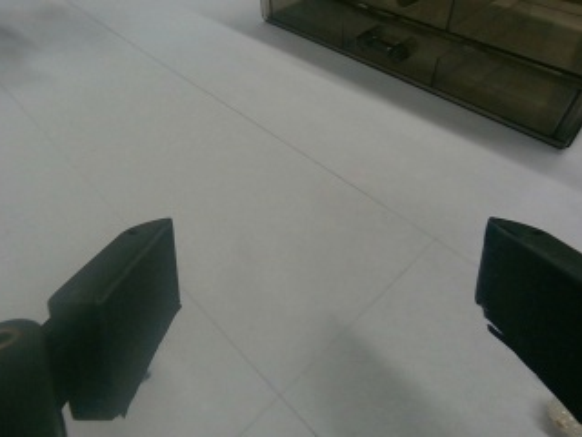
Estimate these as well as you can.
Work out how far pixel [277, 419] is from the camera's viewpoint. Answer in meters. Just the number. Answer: 0.129
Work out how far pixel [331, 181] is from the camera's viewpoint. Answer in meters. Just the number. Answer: 0.197
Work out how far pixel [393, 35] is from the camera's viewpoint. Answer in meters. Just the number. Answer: 0.234
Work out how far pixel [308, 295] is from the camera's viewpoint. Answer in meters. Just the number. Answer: 0.157
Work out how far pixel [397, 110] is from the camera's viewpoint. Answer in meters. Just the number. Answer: 0.230
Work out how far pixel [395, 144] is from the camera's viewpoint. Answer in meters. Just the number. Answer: 0.211
